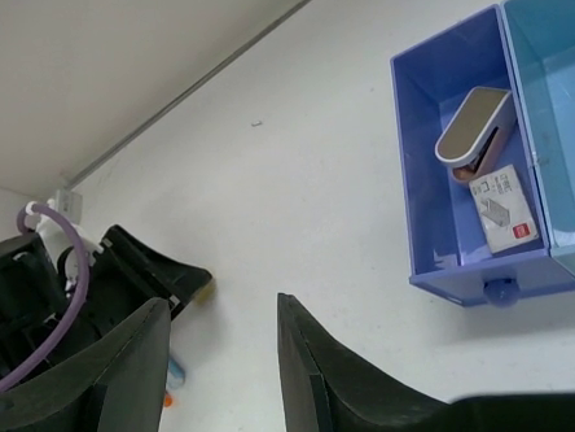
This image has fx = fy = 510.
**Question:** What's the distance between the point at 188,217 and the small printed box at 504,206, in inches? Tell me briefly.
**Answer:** distance from the point at 188,217 to the small printed box at 504,206 is roughly 14.4 inches

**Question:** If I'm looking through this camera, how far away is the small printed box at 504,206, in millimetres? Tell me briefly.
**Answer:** The camera is separated from the small printed box at 504,206 by 336 millimetres.

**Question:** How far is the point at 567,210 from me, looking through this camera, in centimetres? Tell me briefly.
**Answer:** From where the picture was taken, the point at 567,210 is about 30.2 centimetres away.

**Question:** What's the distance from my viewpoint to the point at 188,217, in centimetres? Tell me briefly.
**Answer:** In camera coordinates, the point at 188,217 has a depth of 59.9 centimetres.

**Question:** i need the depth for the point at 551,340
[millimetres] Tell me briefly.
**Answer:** The camera is separated from the point at 551,340 by 312 millimetres.

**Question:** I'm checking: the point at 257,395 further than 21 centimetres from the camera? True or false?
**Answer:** true

